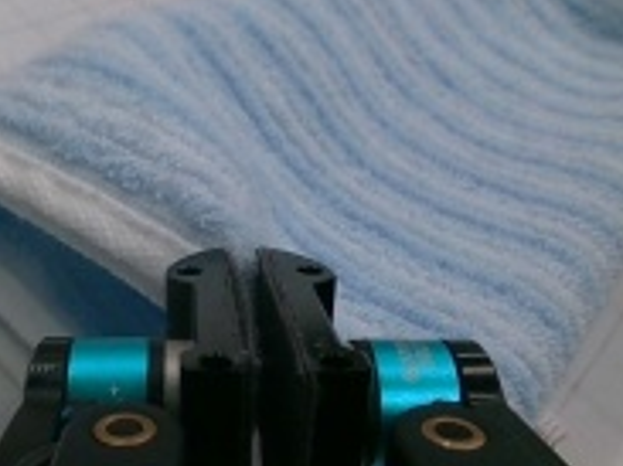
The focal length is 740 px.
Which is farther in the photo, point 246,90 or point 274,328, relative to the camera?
point 246,90

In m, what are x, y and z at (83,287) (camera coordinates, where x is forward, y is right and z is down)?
(0.134, -0.043, 0.010)

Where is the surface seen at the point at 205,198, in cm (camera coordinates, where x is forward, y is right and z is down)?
(11.6, -1.7, -0.5)

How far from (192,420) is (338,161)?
0.401 feet

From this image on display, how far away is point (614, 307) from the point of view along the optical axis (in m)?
0.224

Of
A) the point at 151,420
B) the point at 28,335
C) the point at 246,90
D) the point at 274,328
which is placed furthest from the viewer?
the point at 246,90

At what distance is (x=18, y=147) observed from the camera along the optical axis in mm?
121

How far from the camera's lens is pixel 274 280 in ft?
0.320

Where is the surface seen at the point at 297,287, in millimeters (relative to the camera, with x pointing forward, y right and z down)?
(96, -2, 7)

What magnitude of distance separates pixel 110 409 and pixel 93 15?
0.558ft

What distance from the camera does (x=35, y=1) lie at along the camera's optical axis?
0.205 metres

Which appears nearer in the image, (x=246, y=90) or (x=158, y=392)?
(x=158, y=392)

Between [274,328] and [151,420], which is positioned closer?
[151,420]

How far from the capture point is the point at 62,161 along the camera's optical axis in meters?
0.120

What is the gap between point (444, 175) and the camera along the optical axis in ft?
0.672

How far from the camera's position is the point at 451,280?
0.179 metres

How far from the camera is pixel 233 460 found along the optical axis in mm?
77

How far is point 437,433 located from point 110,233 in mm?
59

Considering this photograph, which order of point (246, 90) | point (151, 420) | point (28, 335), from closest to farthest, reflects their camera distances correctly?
1. point (151, 420)
2. point (28, 335)
3. point (246, 90)

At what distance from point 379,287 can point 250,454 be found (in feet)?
0.312

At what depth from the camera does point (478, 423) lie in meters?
0.076

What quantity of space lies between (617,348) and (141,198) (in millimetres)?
148
